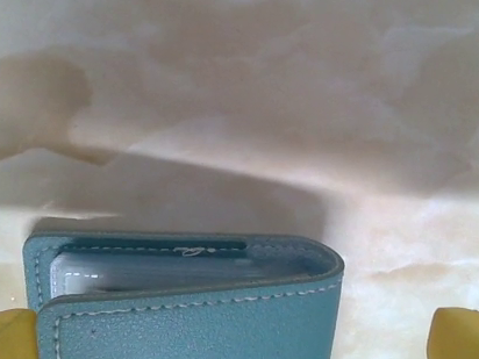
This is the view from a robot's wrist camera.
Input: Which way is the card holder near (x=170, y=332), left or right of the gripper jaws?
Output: Left
